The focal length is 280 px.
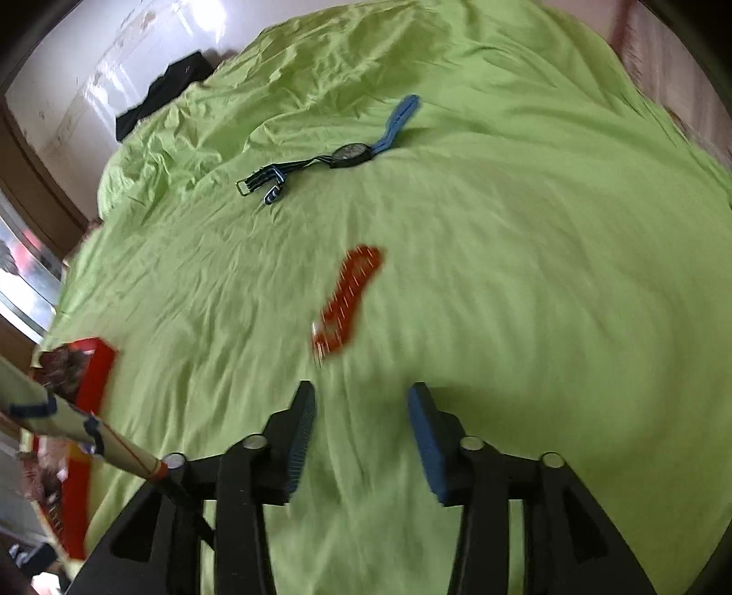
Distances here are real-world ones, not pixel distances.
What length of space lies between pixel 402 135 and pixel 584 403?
0.278m

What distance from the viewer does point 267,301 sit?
0.182 m

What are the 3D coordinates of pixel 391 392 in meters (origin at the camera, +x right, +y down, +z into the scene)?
(0.014, 0.036, 0.126)

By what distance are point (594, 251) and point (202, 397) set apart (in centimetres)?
26.0

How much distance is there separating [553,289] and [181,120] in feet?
1.851

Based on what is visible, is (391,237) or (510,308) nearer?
(510,308)

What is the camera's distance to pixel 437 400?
0.385 ft

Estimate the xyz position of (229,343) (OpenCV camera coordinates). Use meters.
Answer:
(-0.088, 0.019, 0.172)

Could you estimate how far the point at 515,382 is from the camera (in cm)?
10.7

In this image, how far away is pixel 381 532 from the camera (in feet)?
0.302

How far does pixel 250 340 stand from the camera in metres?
0.168

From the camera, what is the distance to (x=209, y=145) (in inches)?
13.28

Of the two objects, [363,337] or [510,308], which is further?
[363,337]

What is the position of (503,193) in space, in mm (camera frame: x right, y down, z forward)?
(99, -85, 164)

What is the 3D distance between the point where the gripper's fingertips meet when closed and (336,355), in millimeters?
27

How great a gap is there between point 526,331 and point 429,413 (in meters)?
0.064

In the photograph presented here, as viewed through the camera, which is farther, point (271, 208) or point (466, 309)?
point (271, 208)

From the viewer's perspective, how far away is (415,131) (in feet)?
0.789

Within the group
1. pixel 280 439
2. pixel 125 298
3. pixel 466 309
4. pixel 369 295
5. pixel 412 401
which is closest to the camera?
pixel 280 439

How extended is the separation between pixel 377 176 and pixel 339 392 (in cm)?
18.5

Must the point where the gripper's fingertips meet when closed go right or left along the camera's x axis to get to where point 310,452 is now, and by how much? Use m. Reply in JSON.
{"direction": "left", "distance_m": 0.025}

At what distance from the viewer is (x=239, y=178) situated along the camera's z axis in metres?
0.307

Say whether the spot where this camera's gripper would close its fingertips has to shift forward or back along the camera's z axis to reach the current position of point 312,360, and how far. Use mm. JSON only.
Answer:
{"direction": "forward", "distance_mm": 20}

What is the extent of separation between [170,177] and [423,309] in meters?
0.513

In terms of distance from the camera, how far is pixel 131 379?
185 millimetres

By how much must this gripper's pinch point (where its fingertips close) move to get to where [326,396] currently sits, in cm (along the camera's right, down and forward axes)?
(-1.8, 0.4, 0.6)

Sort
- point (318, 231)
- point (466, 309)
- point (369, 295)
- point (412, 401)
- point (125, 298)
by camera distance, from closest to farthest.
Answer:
point (412, 401), point (466, 309), point (369, 295), point (318, 231), point (125, 298)
